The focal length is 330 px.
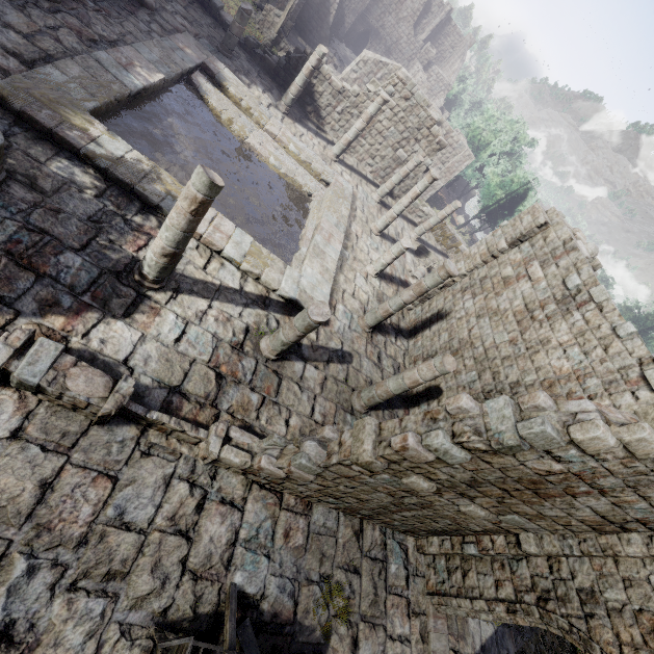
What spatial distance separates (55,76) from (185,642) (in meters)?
12.3

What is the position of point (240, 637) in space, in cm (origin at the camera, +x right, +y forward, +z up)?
(-145, 560, -523)

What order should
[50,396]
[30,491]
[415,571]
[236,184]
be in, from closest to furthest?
[30,491]
[50,396]
[415,571]
[236,184]

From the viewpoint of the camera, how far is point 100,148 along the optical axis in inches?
324

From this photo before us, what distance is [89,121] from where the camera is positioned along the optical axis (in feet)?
27.3

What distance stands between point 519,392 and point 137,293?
34.3 feet

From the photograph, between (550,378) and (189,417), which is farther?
(550,378)

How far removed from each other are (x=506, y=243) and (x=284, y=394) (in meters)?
10.2

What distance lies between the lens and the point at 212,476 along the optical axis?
22.1 ft

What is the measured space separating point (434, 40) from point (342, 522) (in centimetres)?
6183

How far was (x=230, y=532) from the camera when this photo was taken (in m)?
6.49

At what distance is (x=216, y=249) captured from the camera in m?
9.33

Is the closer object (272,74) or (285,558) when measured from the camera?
(285,558)

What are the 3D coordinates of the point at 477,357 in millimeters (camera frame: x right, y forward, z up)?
(5236, 11555, -1050)

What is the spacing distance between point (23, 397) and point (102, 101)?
8100mm

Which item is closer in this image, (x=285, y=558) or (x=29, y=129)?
(x=285, y=558)

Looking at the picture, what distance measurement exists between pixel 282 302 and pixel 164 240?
4.37m

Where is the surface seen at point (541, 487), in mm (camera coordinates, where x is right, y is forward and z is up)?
(3527, 5484, -2637)

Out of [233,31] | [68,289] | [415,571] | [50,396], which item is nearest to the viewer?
[50,396]

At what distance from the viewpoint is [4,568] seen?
445 centimetres

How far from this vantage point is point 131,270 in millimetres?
7532

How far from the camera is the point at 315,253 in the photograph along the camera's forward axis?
12.4 meters

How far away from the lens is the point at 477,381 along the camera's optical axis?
1104 cm
